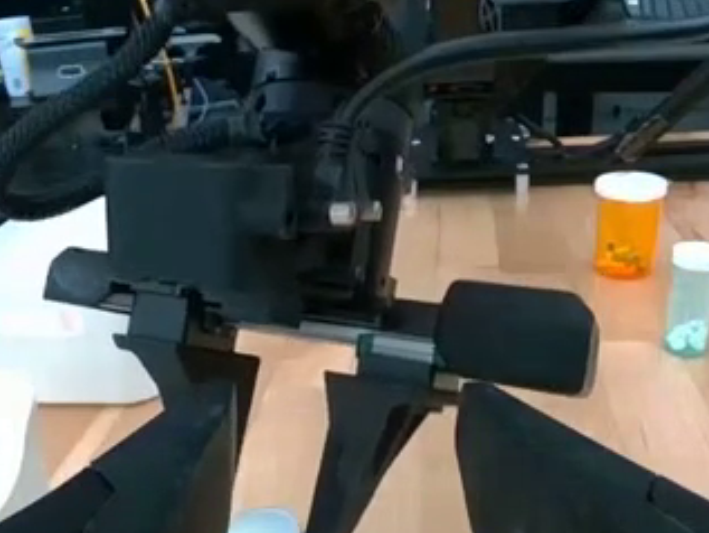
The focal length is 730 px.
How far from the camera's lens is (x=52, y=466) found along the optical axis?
371 millimetres

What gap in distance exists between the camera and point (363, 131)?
7.88 inches

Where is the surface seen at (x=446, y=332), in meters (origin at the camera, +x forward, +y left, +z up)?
(0.209, -0.025, -0.019)

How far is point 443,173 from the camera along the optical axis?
2.443ft

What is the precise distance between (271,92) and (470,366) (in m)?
0.094

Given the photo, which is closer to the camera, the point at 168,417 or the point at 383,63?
the point at 168,417

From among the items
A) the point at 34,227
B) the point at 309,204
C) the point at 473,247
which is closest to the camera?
the point at 309,204

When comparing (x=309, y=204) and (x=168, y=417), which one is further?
(x=309, y=204)

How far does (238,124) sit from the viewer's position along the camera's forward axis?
0.674ft

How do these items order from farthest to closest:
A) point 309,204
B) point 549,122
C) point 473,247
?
point 549,122 → point 473,247 → point 309,204

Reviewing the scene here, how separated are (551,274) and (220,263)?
0.414 meters

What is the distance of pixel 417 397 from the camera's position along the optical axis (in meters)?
0.210

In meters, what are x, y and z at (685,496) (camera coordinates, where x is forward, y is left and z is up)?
(0.072, -0.032, -0.022)

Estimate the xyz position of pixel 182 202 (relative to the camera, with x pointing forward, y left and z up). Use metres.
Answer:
(0.185, 0.045, 0.017)

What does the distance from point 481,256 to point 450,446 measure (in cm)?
24.9

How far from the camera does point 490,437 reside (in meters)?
0.092

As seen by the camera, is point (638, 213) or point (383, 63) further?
point (638, 213)

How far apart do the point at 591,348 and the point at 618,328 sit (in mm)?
294

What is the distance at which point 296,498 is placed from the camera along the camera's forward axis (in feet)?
1.126

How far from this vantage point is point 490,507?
3.62 inches

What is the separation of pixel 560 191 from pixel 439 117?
13.8 cm

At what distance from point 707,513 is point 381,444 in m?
0.153

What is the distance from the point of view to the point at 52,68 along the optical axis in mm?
1889
